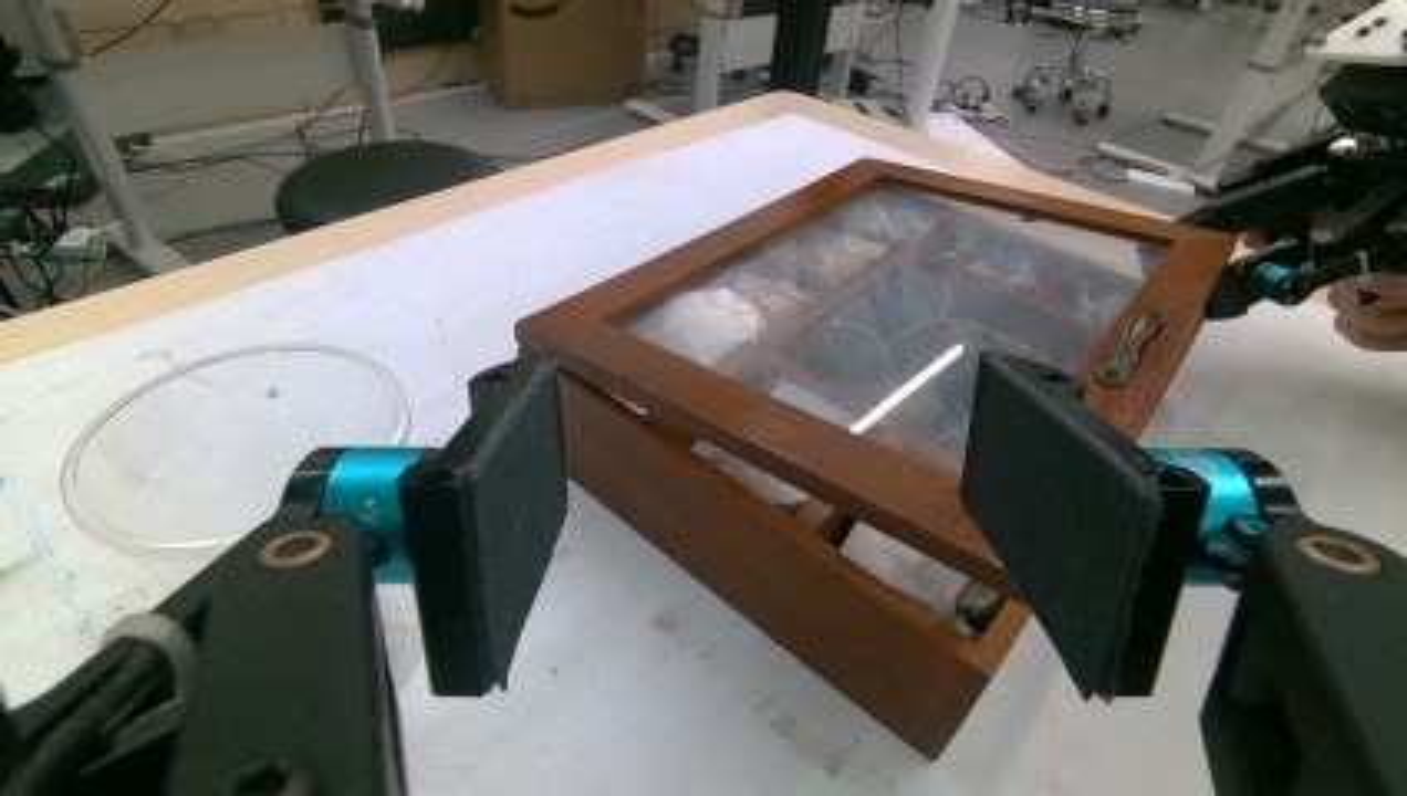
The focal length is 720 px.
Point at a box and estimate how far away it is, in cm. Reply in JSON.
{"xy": [565, 44], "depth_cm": 257.3}
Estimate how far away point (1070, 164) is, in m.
2.666
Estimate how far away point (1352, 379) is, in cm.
40.7
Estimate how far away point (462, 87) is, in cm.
273.1
